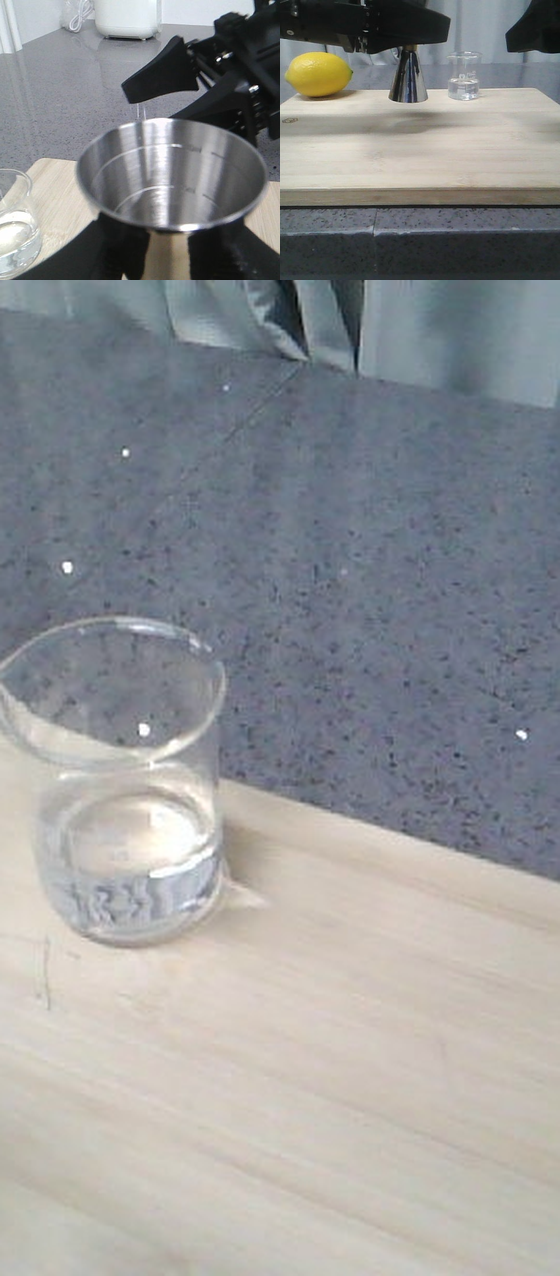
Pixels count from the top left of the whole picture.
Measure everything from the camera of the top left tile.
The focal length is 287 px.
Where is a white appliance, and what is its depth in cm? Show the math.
Pixel: (127, 17)
Edges: (95, 19), (161, 19)
Size in the image = 161 - 95 = 66 px
Actual size ~ 21.2 cm
Distance from the camera = focal length * actual size / size in the image = 287 * 21.2 / 66 = 92.2 cm
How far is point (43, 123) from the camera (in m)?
0.44
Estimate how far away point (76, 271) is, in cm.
6.2
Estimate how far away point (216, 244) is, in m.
0.07
